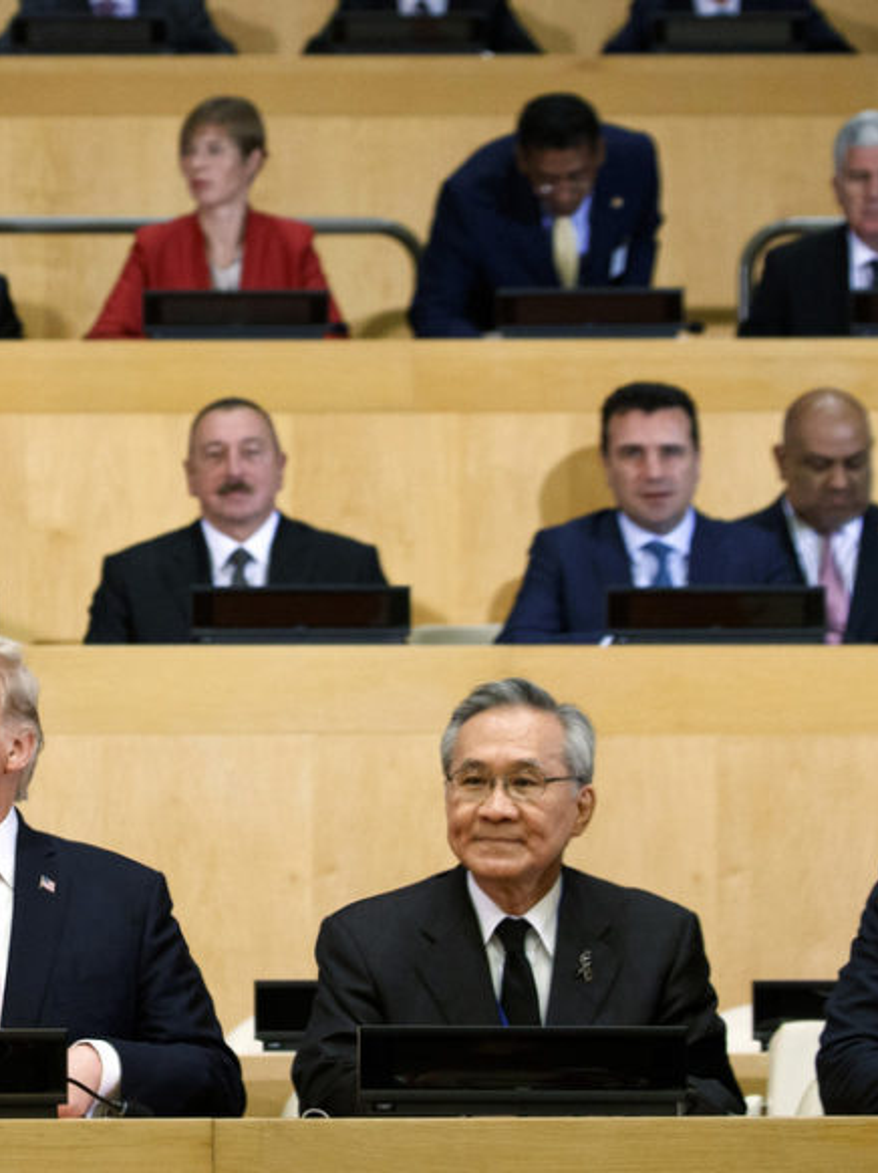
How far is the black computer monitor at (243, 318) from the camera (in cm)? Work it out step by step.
Edges: (143, 315), (335, 315)
True size ≈ 40.5 cm
Size in the image = 335 − 143 = 192 px
Focal length ≈ 5680 px
Distance = focal length × true size / size in the image = 5680 × 40.5 / 192 = 1198.1 cm
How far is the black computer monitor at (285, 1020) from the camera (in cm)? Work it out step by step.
Edges: (285, 979), (285, 1051)
True size ≈ 9.4 cm
Size in the image = 1051 − 979 = 72 px
Distance = focal length × true size / size in the image = 5680 × 9.4 / 72 = 741.6 cm
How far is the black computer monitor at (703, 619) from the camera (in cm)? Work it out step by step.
Edges: (607, 615), (824, 615)
True size ≈ 34.8 cm
Size in the image = 824 − 607 = 217 px
Distance = focal length × true size / size in the image = 5680 × 34.8 / 217 = 910.9 cm
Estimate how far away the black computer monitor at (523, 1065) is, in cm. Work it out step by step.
Edges: (356, 1069), (690, 1069)
True size ≈ 31.1 cm
Size in the image = 690 − 356 = 334 px
Distance = focal length × true size / size in the image = 5680 × 31.1 / 334 = 528.9 cm
